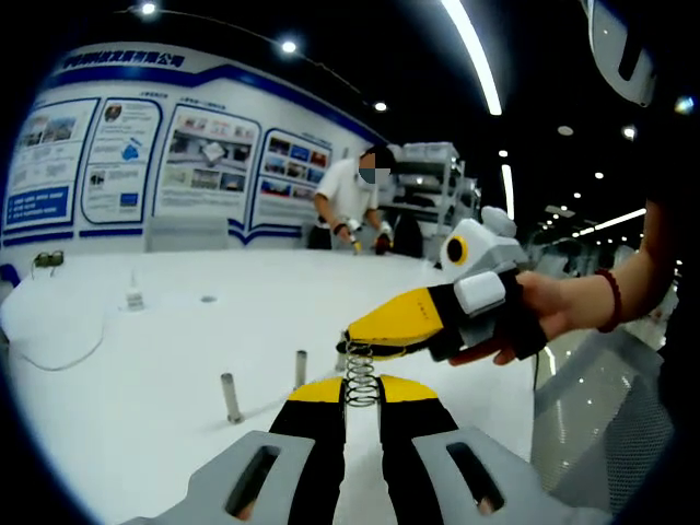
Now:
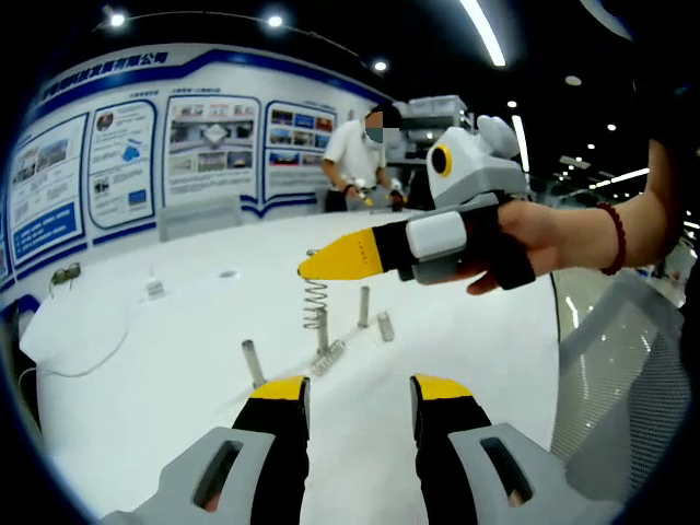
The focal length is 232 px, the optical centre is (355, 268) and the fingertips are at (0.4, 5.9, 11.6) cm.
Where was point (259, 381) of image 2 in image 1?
[235, 414]
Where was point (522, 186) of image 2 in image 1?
[523, 256]
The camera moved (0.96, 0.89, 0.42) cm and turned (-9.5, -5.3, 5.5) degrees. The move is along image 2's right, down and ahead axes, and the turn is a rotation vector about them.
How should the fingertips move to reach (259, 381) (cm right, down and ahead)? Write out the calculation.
Match in image 1: (235, 414)
Lens distortion: too large to triangulate
Depth by eye: about 19.2 cm
Right of the camera: about -9.3 cm
Down from the camera: about 10.9 cm
Offset = (right, down, depth) - fingertips = (-9.3, 10.9, 19.2) - (0.4, 5.9, 11.6) = (-9.7, 5.0, 7.6) cm
Between the fingers? no
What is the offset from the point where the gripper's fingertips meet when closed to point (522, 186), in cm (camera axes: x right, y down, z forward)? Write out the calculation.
Match in image 1: (523, 256)
Lens distortion: too large to triangulate
Depth by eye: about 13.4 cm
Right of the camera: about 12.6 cm
Down from the camera: about -6.2 cm
Offset = (right, down, depth) - fingertips = (12.6, -6.2, 13.4) - (0.4, 5.9, 11.6) = (12.2, -12.1, 1.8) cm
Between the fingers? no
